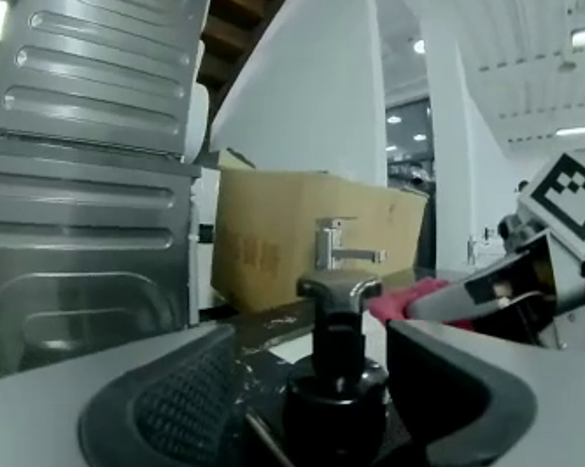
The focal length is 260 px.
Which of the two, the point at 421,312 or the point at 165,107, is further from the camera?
The point at 165,107.
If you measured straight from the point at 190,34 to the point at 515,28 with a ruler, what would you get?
123.4 in.
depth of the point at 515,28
64.8 in.
